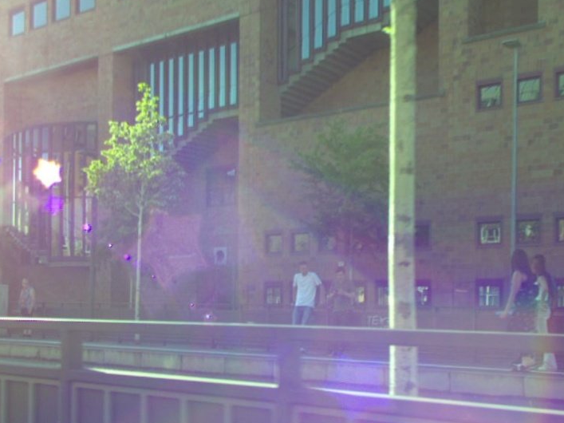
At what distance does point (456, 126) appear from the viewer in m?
28.1

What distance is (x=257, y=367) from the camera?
526 inches

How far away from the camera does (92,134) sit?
124ft

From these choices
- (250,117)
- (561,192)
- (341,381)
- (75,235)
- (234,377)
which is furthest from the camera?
(75,235)

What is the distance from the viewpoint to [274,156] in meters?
32.1

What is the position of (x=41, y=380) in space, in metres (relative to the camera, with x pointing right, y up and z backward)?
(-4.09, -2.78, -12.95)

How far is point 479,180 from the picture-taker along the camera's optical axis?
27551mm

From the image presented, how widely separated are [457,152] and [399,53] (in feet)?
84.2

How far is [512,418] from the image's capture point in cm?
889

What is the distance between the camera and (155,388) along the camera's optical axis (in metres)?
11.3

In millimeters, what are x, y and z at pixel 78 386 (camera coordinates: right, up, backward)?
(-3047, -2537, -11486)

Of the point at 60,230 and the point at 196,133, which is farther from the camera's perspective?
the point at 60,230

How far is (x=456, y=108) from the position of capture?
1111 inches

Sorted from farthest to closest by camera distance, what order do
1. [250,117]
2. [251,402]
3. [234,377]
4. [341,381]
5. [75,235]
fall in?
[75,235], [250,117], [234,377], [341,381], [251,402]

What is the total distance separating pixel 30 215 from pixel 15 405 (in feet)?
97.8

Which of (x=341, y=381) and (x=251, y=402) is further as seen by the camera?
(x=341, y=381)

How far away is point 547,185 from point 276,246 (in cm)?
1126

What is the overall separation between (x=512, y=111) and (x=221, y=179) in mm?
14953

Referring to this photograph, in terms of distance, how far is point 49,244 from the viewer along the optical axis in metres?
37.4

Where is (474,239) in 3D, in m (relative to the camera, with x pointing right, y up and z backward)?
(6.20, -0.94, -27.45)

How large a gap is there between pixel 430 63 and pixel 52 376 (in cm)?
1174

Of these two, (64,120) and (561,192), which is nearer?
(561,192)

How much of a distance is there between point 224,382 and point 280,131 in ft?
65.9
